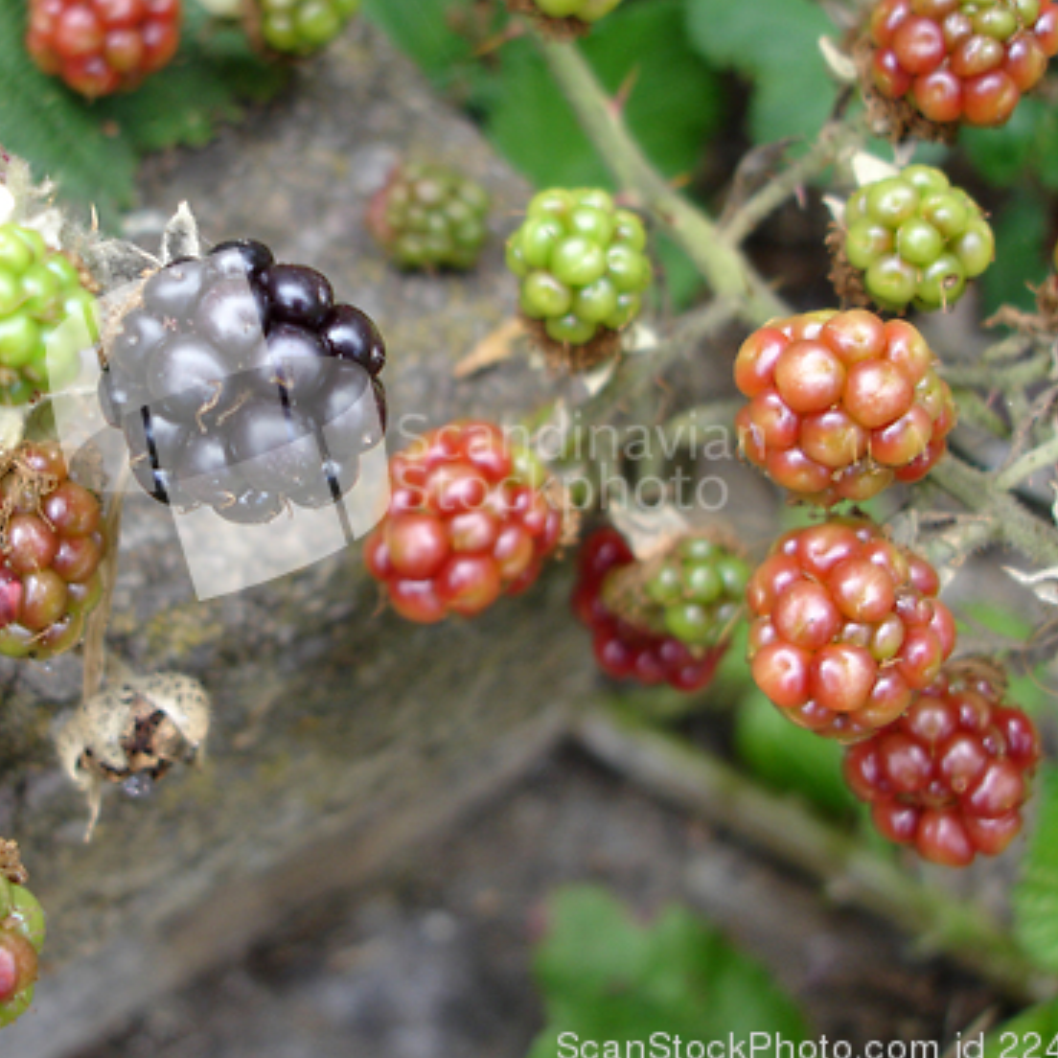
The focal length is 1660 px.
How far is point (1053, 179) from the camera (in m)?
0.18
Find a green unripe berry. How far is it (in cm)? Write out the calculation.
Position in the image: (579, 263)
Endpoints: (559, 191), (596, 334)
Apparent span = sqrt((596 - 559)**2 + (334 - 191)**2) = 148 px
Real span ~ 1.2 cm
Depth = focal length * real span / apparent span = 1660 * 1.2 / 148 = 13.5 cm
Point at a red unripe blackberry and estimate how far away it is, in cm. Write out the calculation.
Position in the image: (840, 403)
Endpoints: (737, 386), (953, 424)
Apparent span = sqrt((953 - 737)**2 + (424 - 386)**2) = 219 px
Real span ~ 1.5 cm
Depth = focal length * real span / apparent span = 1660 * 1.5 / 219 = 11.4 cm
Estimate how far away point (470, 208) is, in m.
0.16
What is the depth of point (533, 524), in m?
0.13
